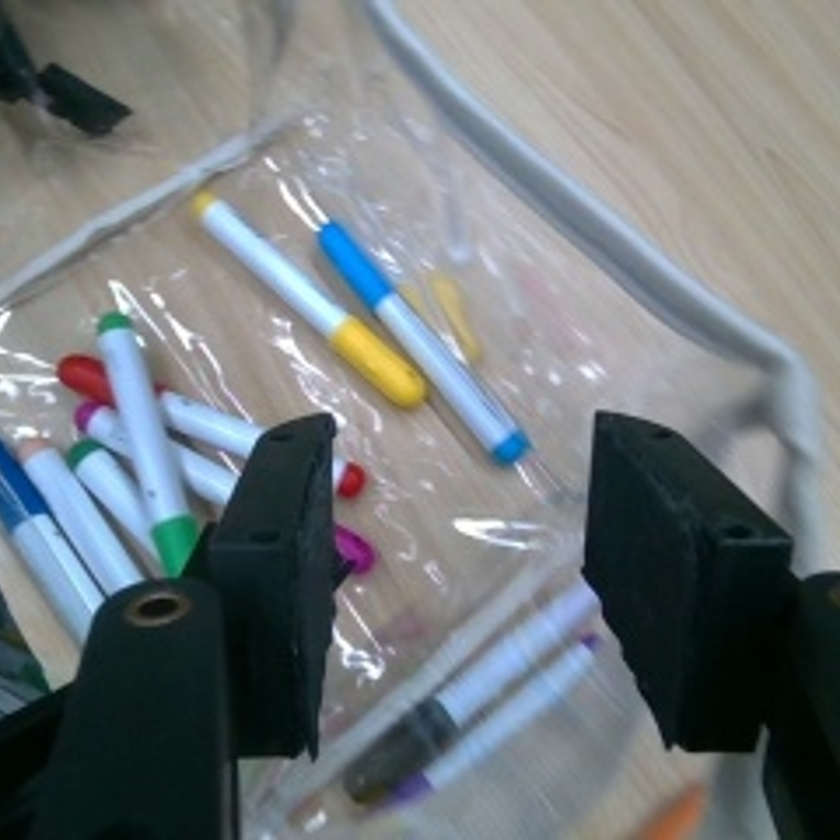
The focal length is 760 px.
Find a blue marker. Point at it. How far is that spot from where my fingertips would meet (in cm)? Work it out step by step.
Where the fingertips would meet: at (457, 464), depth ≈ 11.2 cm
Blue marker: at (488, 421), depth ≈ 31.8 cm
Ahead = object depth - fingertip depth = 31.8 - 11.2 = 20.6 cm
Right of the fingertips ≈ 2.9 cm
Down from the fingertips ≈ -0.6 cm
Straight-line distance = √(ahead² + right² + down²) = √(20.6² + 2.9² + (-0.6)²) = 20.8 cm
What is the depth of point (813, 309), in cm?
36.4
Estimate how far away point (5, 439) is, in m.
0.31
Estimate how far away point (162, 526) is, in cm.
28.4
